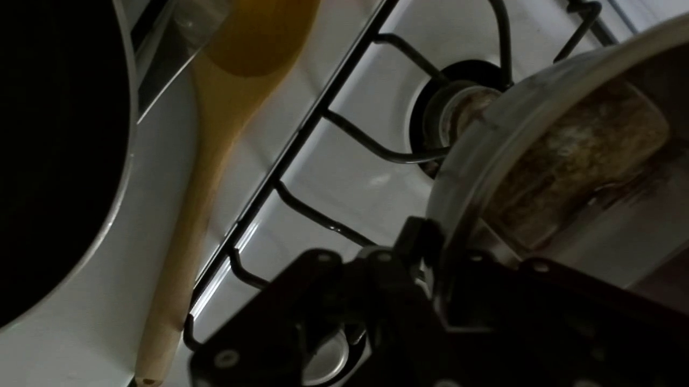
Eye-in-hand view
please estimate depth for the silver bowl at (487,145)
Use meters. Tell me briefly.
Somewhere near 0.134 meters.

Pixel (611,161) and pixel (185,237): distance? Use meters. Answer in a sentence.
That's roughly 0.228 meters.

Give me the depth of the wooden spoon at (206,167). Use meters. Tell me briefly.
About 0.233 meters from the camera.

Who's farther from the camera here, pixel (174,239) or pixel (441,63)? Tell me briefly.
Looks like pixel (441,63).

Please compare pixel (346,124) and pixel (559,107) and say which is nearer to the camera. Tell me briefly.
Should be pixel (559,107).

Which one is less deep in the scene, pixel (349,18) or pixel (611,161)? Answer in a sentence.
Pixel (611,161) is nearer.

